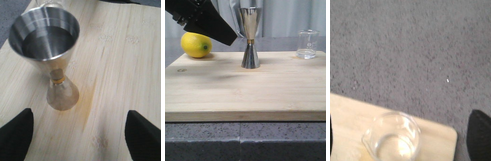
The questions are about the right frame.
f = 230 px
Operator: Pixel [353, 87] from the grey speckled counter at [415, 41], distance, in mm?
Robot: Straight line: 126 mm.
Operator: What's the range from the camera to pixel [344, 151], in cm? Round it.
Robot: Its depth is about 25 cm.
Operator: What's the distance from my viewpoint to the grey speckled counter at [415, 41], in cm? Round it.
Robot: 37 cm.
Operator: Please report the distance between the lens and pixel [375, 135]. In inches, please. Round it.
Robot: About 10 in.
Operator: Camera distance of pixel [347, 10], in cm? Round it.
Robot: It's about 41 cm away.
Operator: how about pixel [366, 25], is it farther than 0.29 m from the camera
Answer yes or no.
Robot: yes
